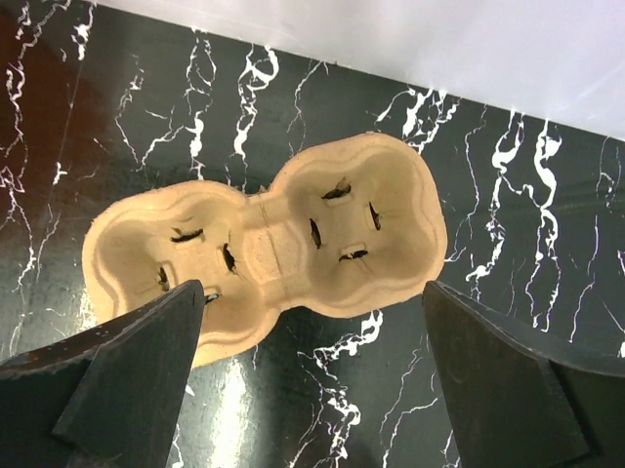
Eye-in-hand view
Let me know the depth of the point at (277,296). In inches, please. 9.1in
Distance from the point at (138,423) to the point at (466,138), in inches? 12.5in
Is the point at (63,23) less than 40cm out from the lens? yes
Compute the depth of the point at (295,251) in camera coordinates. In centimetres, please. 22.9cm
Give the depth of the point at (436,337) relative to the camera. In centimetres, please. 13.2cm
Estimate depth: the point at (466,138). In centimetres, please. 32.5cm
